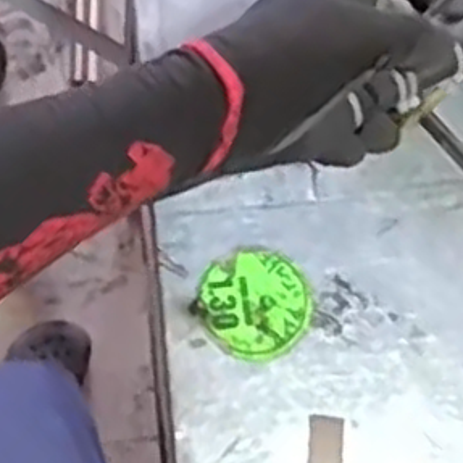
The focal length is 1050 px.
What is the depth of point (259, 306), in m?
0.618
